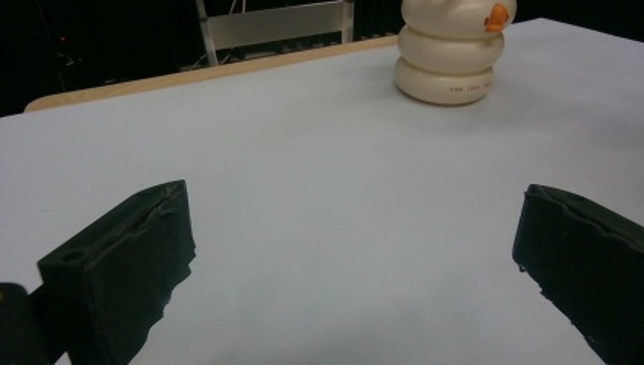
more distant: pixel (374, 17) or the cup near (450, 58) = pixel (374, 17)
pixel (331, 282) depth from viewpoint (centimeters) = 18
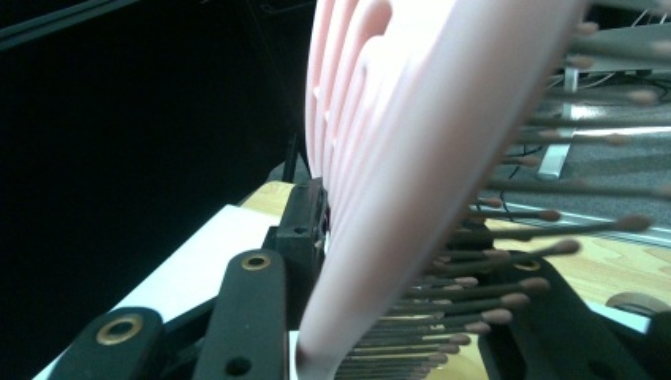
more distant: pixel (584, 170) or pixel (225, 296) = pixel (584, 170)
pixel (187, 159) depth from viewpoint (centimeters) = 114
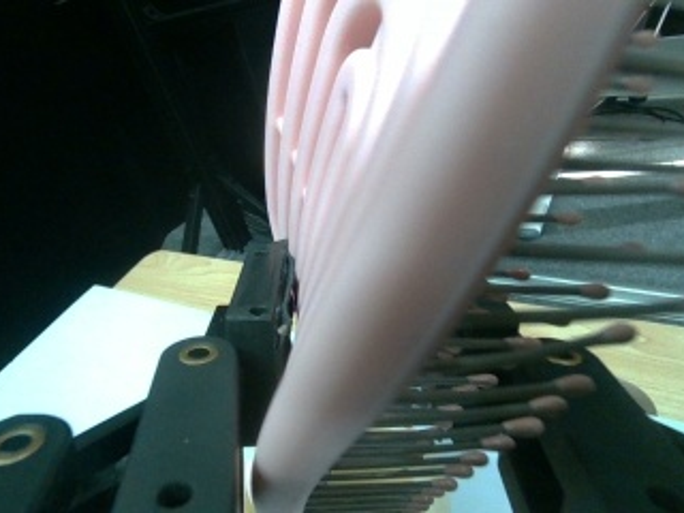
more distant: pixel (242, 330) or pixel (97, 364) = pixel (97, 364)
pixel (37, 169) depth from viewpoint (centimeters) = 103
